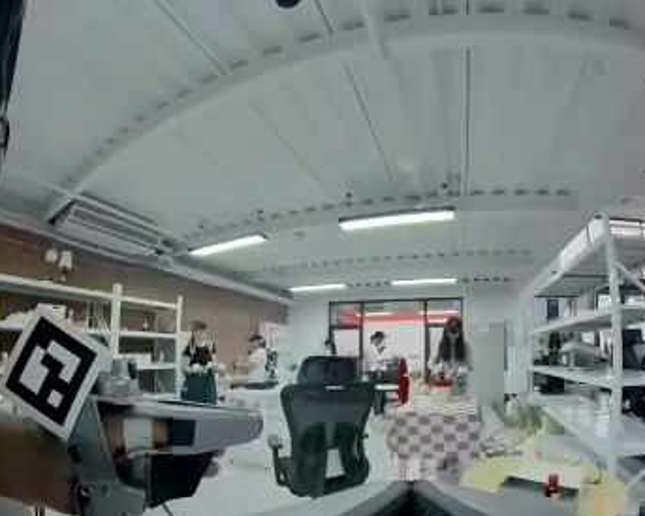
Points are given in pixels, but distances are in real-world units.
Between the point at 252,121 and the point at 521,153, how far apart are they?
7.101 feet

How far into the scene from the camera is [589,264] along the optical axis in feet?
4.864

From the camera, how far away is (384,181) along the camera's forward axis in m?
2.859

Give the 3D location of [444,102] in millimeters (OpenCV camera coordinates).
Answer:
(763, -1121, 1836)

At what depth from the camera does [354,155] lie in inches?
100.22

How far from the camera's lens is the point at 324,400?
4.436 feet

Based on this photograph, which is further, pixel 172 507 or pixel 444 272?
pixel 444 272

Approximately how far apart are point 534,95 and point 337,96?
131.8cm

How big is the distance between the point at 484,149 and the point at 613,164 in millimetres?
1083

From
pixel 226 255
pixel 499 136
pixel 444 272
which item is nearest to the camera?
pixel 499 136

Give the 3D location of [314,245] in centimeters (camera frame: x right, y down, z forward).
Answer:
(-11.6, -18.8, 454.1)

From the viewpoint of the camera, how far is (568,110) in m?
1.520

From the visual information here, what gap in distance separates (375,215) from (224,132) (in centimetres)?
149.8

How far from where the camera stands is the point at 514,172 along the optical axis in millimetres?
2305

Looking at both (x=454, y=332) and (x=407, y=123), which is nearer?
(x=407, y=123)

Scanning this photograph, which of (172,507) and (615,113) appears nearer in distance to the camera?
(615,113)

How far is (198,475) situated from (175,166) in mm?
3074

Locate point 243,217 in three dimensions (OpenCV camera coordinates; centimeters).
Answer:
(-98.5, -51.5, 377.9)

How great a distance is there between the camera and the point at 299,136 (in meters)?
2.394

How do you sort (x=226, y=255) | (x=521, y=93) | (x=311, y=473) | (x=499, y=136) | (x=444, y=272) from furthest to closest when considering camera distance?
(x=226, y=255) > (x=444, y=272) > (x=499, y=136) > (x=521, y=93) > (x=311, y=473)

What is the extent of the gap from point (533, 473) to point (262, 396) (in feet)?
9.036

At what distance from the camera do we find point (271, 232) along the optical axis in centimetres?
377.1

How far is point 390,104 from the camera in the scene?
196.0 cm
